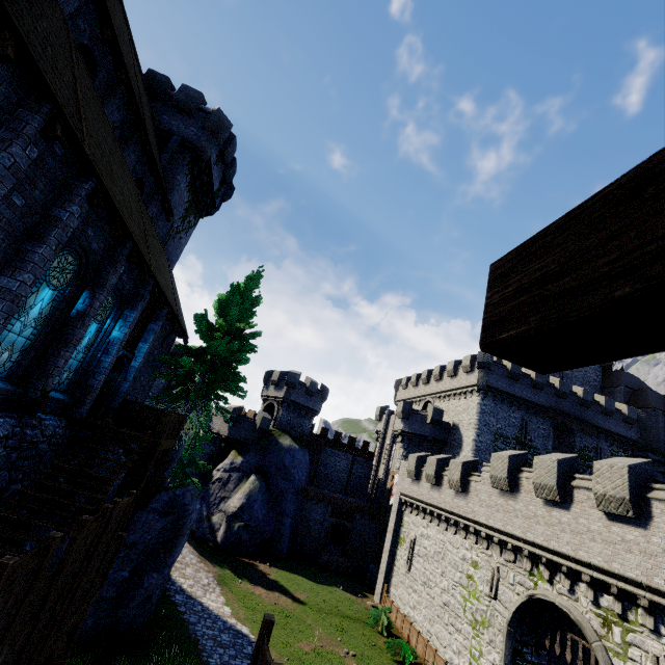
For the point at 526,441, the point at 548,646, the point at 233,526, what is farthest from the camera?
the point at 526,441

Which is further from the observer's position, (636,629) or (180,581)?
(180,581)

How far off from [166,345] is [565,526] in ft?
72.5

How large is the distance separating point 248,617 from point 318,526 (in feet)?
50.7

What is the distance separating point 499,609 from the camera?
16453 mm

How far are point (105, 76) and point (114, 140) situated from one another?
9.83 ft

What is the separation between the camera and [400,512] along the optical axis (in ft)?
92.0

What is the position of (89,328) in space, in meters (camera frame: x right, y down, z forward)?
(-8.31, -0.12, 11.39)

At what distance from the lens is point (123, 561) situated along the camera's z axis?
13.3 metres

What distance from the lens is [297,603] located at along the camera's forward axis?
72.8 feet

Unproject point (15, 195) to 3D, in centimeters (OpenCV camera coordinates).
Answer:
(-651, -280, 682)

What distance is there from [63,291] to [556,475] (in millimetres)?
20052

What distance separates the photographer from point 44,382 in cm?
931

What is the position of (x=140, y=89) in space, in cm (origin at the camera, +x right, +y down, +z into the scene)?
(-954, -1207, 1655)

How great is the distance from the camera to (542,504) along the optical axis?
15664mm

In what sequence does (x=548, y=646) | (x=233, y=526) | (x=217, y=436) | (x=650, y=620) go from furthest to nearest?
(x=217, y=436)
(x=233, y=526)
(x=548, y=646)
(x=650, y=620)

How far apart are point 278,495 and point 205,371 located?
19137 millimetres

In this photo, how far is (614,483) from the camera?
12.6 m

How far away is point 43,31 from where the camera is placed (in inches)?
254

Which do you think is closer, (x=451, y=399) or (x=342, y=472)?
(x=451, y=399)

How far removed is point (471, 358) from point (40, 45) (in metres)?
36.8

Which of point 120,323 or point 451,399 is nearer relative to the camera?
point 120,323

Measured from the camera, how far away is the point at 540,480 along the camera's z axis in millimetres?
15617
